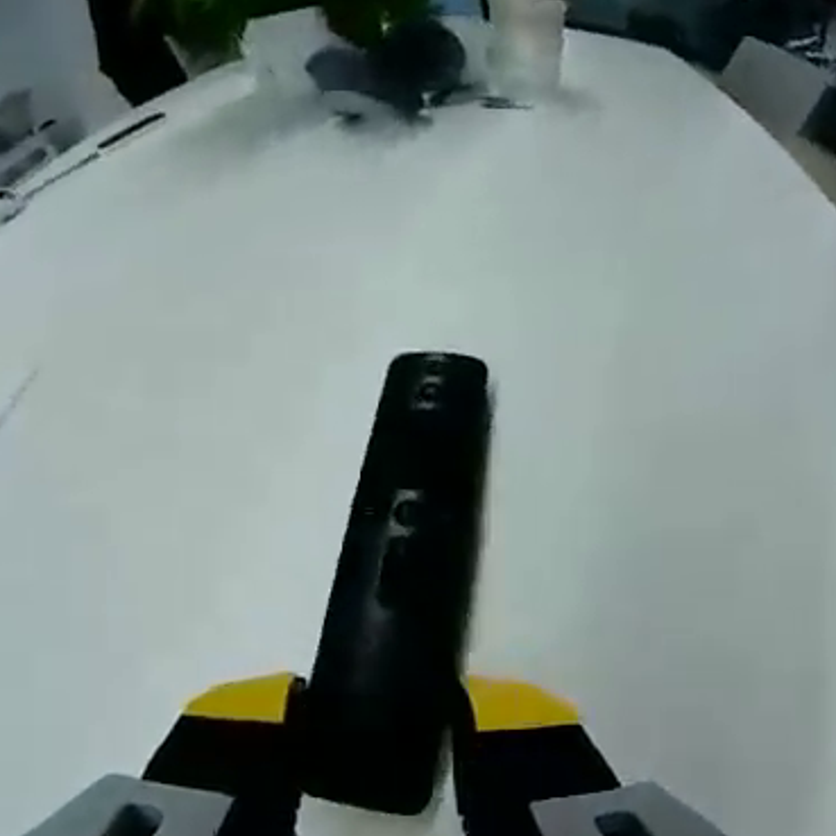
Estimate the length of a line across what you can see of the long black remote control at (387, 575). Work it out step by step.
Physical span ≈ 3.9 cm
Opposite edges: (338, 563), (471, 595)
Span in pixels = sqrt((471 - 338)^2 + (595 - 563)^2) = 137 px
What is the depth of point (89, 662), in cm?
13.7
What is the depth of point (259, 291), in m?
0.239
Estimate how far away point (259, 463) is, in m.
0.177
